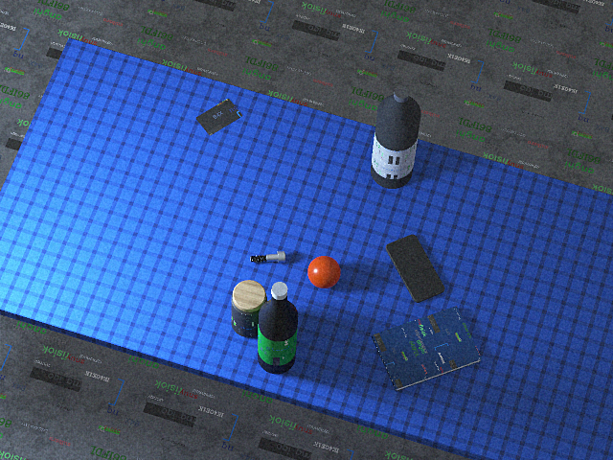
### What is the depth value of the phone seen at (415, 268)?
4.52m

### The bottle seen at (396, 139) is how far from the book seen at (426, 348)?
0.42m

### From this vantage point, how far off is the book seen at (426, 348)?
4.43m

### Find the depth of the bottle seen at (396, 139).
4.44m

### Camera-to-spot at pixel (243, 400) range?
5.22m

### From where the camera sits, does the spot at pixel (472, 94) lie nearer than the jar seen at (247, 308)?
Nope

### Guess how far the spot at pixel (244, 289) is from the lens.
4.35m

